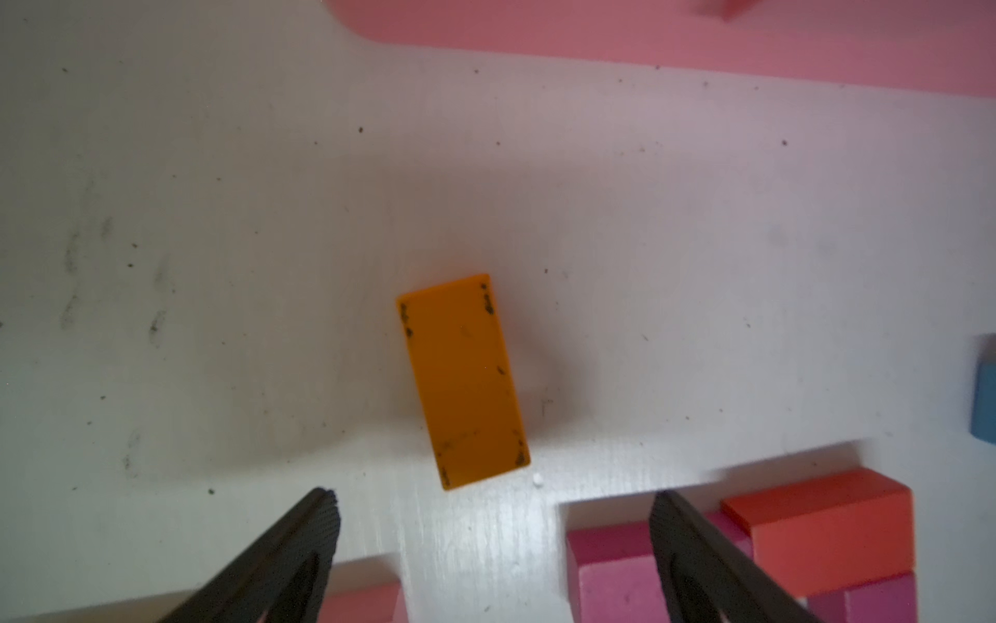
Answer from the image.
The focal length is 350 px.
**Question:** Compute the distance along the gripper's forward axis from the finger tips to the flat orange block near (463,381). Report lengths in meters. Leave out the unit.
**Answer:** 0.021

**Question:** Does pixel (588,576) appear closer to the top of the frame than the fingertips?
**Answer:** no

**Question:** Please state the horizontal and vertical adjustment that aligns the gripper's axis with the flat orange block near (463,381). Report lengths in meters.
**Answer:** left by 0.010, up by 0.024

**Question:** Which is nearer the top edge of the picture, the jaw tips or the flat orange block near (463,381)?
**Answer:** the flat orange block near (463,381)

